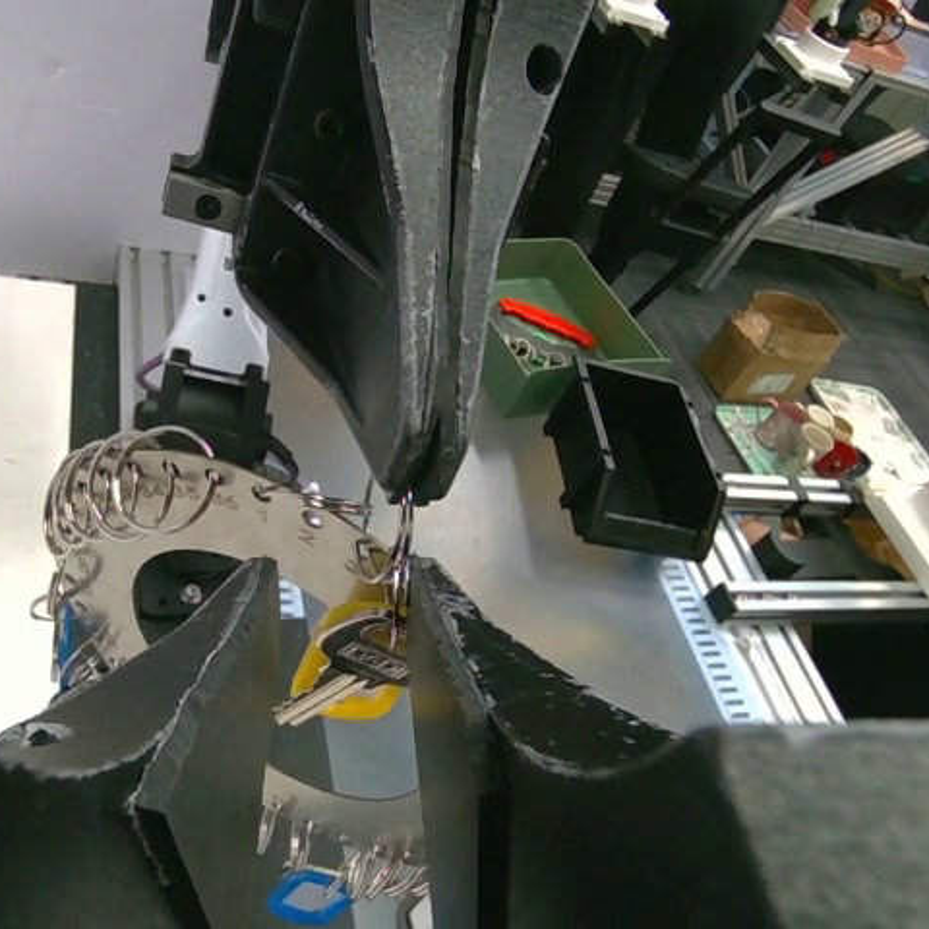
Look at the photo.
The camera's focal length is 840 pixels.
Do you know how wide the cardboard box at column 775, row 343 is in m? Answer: Just about 0.41 meters.
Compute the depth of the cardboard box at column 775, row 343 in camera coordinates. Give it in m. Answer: Approximately 2.32 meters.
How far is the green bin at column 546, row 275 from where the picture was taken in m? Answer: Roughly 0.97 meters.
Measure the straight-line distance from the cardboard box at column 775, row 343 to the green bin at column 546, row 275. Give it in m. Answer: Around 1.65 meters.
